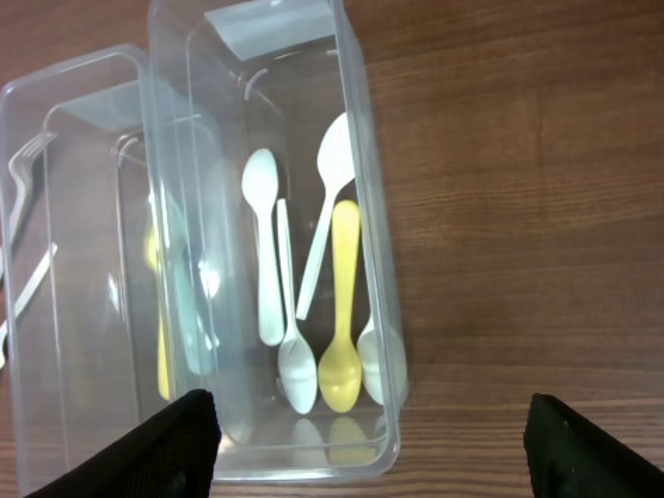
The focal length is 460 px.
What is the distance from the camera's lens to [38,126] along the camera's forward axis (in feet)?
1.231

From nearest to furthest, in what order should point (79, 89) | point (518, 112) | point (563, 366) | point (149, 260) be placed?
point (563, 366) → point (518, 112) → point (79, 89) → point (149, 260)

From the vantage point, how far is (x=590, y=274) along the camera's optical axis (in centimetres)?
30.3

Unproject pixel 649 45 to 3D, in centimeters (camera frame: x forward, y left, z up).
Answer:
(30.0, -22.4, 14.4)

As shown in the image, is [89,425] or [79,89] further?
[89,425]

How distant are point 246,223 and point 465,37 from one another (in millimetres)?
230

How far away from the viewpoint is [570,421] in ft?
0.242

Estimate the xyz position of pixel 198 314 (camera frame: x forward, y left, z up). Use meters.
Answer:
(0.332, 0.093, -0.047)

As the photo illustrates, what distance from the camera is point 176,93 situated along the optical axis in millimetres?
333

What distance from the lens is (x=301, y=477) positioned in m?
0.256

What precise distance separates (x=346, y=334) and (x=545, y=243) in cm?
16.1

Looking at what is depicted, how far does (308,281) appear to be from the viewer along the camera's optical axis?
36.0 cm

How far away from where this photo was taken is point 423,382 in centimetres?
33.6

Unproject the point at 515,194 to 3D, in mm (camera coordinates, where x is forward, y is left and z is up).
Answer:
(323, -135, 40)

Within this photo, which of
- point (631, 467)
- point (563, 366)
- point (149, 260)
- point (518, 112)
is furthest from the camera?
point (149, 260)

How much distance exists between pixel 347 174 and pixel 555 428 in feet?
0.959

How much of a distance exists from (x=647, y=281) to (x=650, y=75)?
14.5 centimetres

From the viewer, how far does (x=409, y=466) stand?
334 mm

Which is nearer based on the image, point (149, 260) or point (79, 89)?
point (79, 89)

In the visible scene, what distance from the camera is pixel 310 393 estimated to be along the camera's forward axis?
353 mm

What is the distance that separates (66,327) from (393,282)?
1.032ft

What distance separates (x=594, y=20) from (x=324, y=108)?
212 millimetres
